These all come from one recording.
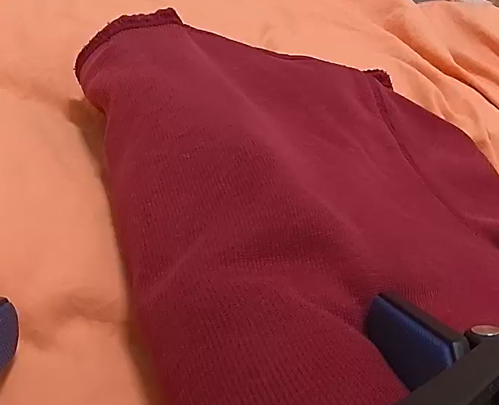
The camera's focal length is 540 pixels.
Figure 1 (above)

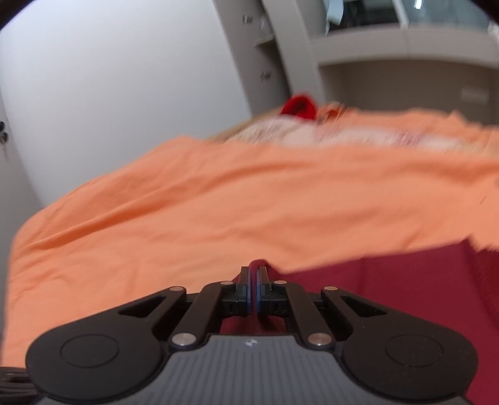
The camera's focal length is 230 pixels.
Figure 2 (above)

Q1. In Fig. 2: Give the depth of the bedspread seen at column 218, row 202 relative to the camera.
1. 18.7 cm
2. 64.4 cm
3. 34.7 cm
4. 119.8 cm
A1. 3.

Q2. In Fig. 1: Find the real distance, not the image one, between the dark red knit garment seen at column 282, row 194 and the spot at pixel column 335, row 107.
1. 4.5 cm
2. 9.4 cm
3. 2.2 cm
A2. 2.

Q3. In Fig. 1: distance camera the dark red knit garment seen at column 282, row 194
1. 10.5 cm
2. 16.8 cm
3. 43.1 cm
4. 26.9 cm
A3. 2.

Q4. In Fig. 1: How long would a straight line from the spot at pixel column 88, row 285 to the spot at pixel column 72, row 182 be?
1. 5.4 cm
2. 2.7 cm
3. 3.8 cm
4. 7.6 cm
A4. 1.

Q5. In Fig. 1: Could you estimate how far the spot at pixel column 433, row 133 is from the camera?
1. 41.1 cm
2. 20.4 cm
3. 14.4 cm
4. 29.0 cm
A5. 4.

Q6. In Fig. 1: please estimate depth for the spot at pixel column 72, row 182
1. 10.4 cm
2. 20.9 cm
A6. 2.

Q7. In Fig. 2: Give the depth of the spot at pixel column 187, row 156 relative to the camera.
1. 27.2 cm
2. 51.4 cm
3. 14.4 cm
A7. 2.

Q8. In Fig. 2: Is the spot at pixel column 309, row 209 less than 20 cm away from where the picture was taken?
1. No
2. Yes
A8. 1.

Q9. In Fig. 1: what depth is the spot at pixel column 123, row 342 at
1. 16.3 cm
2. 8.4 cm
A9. 1.

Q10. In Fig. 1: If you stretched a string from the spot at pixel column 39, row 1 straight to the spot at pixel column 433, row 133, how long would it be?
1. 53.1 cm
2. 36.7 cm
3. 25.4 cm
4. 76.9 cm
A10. 3.

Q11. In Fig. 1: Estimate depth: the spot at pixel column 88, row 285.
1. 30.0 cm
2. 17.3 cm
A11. 2.

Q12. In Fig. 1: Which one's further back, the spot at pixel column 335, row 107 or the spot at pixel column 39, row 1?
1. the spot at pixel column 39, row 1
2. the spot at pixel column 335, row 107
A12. 1.

